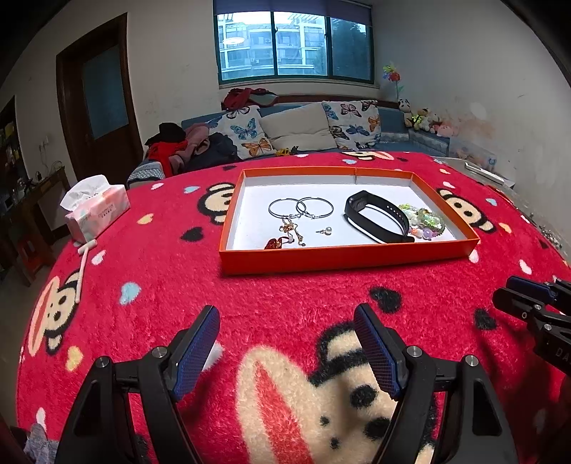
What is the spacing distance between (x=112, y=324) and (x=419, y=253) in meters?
0.32

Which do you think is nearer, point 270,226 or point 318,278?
point 318,278

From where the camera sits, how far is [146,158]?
123.5 centimetres

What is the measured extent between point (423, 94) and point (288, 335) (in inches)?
108.07

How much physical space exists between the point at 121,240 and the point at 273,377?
294 mm

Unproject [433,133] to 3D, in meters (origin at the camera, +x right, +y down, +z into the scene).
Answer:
(1.485, -1.153, 1.616)

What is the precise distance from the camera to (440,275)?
19.6 centimetres

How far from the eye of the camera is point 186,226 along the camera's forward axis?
0.28m

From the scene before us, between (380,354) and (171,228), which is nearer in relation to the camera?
(380,354)

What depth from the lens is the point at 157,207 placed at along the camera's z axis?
33.2cm

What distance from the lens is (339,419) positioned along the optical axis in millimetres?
106

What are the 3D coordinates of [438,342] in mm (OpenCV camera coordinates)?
(126, 78, 137)

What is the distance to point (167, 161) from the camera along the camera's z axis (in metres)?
1.14

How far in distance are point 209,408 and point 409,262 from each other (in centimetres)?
22.8

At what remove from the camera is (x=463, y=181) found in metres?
0.39

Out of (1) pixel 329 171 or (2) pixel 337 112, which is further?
(2) pixel 337 112

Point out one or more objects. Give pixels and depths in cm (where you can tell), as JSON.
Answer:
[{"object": "dark wooden door", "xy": [98, 103]}, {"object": "wide window", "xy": [292, 50]}, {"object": "red monkey-print fleece blanket", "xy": [285, 293], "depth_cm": 19.0}, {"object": "tissue pack", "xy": [95, 210]}, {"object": "sofa", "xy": [314, 139], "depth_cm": 165.6}]

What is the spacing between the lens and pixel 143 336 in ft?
0.50
